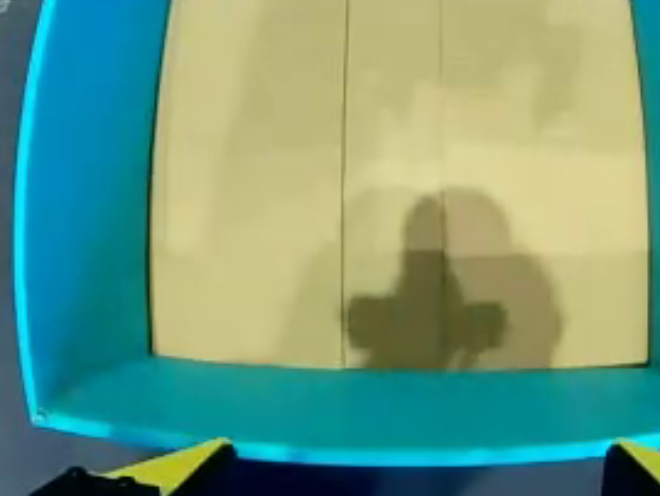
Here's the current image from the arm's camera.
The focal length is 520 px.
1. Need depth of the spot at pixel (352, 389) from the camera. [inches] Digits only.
11.7
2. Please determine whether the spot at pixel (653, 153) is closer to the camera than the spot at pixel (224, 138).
yes
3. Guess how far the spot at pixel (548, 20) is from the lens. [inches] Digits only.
12.6
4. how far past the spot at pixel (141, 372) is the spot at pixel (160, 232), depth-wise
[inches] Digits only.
1.9
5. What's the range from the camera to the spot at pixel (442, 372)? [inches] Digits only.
13.1
